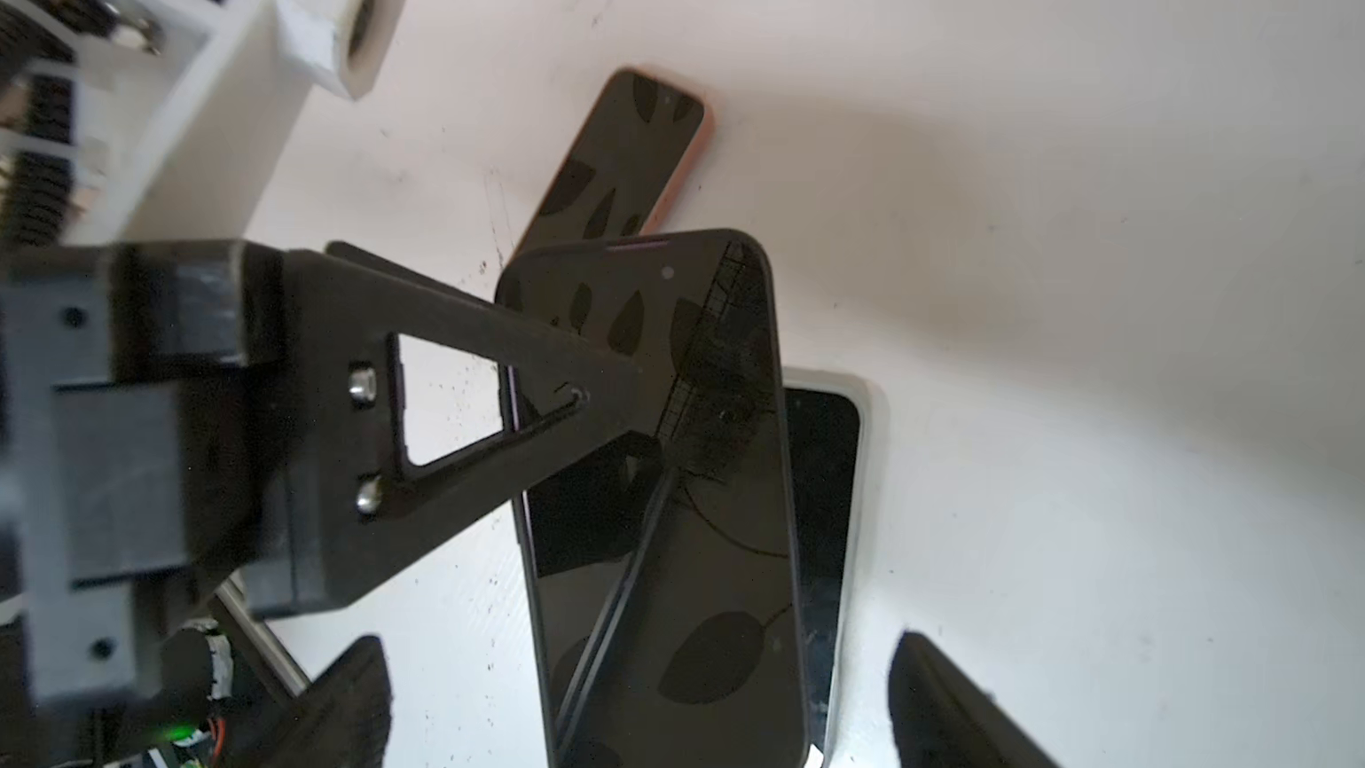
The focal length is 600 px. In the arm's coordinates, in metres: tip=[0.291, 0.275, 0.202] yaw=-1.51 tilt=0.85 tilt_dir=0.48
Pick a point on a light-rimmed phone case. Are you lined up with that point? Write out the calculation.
Light-rimmed phone case: pixel (827, 550)
Where the gripper would land if lowered straight down: (757, 608)
Offset right in the image ≈ 0.005 m
Offset up in the image ≈ 0.010 m
Image right, in the arm's axes = (cos(yaw), sin(yaw)) = (cos(-1.51), sin(-1.51)) = (0.061, -0.998)
Image up, in the arm's axes = (-sin(yaw), cos(yaw)) = (0.998, 0.061)
Move = offset right * image right + offset up * image up = 0.005 * (0.061, -0.998) + 0.010 * (0.998, 0.061) = (0.010, -0.004) m
New position = tip + move = (0.291, 0.275) + (0.010, -0.004) = (0.301, 0.271) m
Distance to move = sqrt(0.010^2 + (-0.004)^2) = 0.011 m
Lined up (within 0.02 m)? 0.011 < 0.02, so yes
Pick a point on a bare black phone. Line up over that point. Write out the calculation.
Bare black phone: pixel (660, 532)
Where the gripper would land if lowered straight down: (757, 608)
Offset right in the image ≈ -0.020 m
Offset up in the image ≈ 0.018 m
Image right, in the arm's axes = (cos(yaw), sin(yaw)) = (cos(-1.51), sin(-1.51)) = (0.061, -0.998)
Image up, in the arm's axes = (-sin(yaw), cos(yaw)) = (0.998, 0.061)
Move = offset right * image right + offset up * image up = -0.020 * (0.061, -0.998) + 0.018 * (0.998, 0.061) = (0.017, 0.021) m
New position = tip + move = (0.291, 0.275) + (0.017, 0.021) = (0.308, 0.296) m
Distance to move = sqrt(0.017^2 + 0.021^2) = 0.027 m
Already lined up (within 0.02 m)? 0.027 >= 0.02, so no
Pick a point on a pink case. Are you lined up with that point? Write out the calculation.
Pink case: pixel (631, 152)
Where the gripper would land if lowered straight down: (757, 608)
Offset right in the image ≈ -0.080 m
Offset up in the image ≈ 0.206 m
Image right, in the arm's axes = (cos(yaw), sin(yaw)) = (cos(-1.51), sin(-1.51)) = (0.061, -0.998)
Image up, in the arm's axes = (-sin(yaw), cos(yaw)) = (0.998, 0.061)
Move = offset right * image right + offset up * image up = -0.080 * (0.061, -0.998) + 0.206 * (0.998, 0.061) = (0.201, 0.092) m
New position = tip + move = (0.291, 0.275) + (0.201, 0.092) = (0.492, 0.367) m
Distance to move = sqrt(0.201^2 + 0.092^2) = 0.221 m
Lined up (within 0.02 m)? 0.221 >= 0.02, so no
